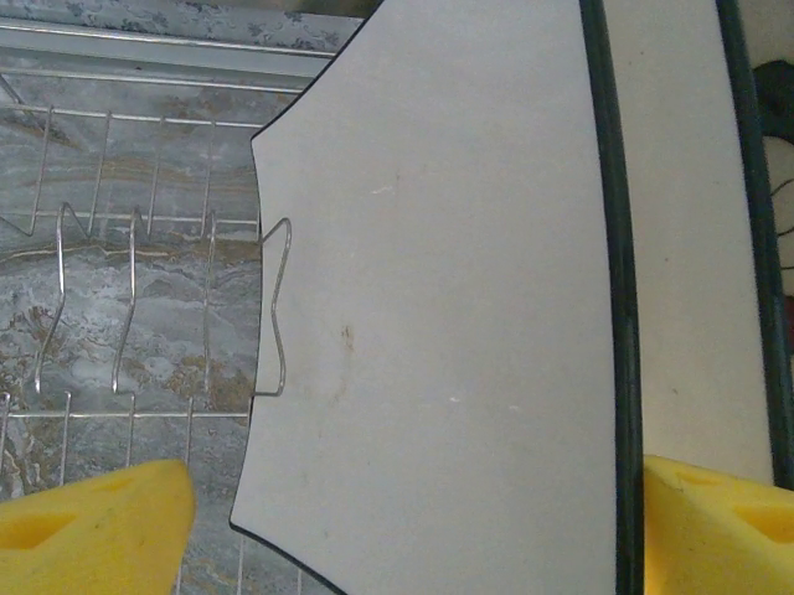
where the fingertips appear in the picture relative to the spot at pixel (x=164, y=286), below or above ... below
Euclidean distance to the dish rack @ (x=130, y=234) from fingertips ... 0.268 meters
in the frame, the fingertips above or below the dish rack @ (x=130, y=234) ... below
